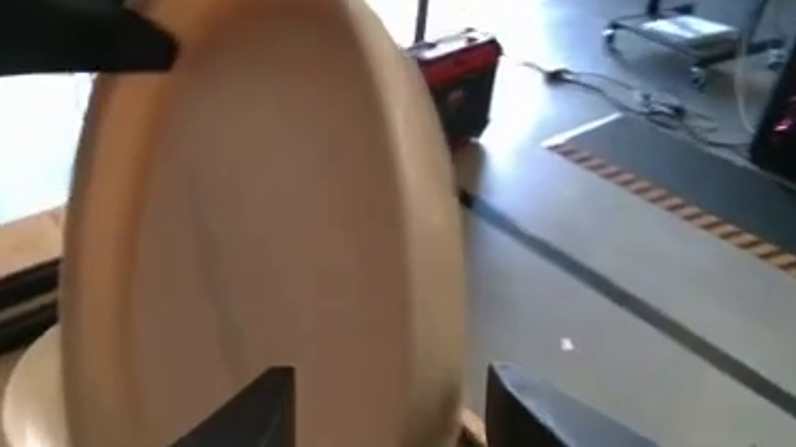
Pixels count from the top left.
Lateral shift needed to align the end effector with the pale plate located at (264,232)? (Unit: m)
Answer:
Left 0.028 m
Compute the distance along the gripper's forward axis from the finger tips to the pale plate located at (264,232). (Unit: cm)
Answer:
8.0 cm
